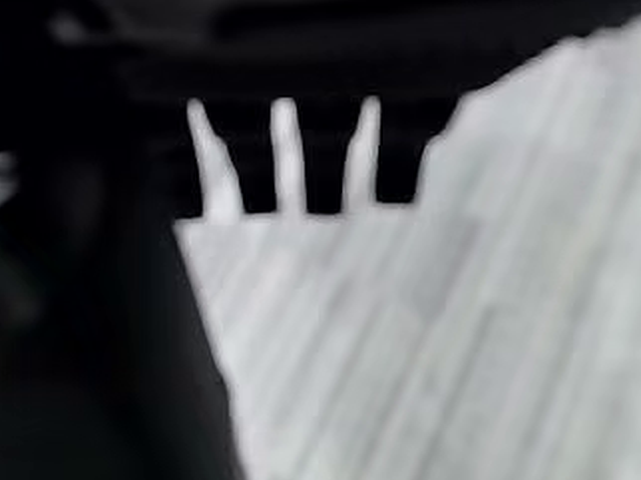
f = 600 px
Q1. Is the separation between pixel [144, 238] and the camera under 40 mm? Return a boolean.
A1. False

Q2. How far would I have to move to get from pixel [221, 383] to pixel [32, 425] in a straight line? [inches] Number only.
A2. 1.2

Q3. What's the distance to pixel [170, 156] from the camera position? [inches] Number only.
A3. 4.7

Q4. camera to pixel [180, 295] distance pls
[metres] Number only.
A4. 0.077

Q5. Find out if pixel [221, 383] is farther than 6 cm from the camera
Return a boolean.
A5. True

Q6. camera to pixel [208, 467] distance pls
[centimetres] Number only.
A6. 8.5

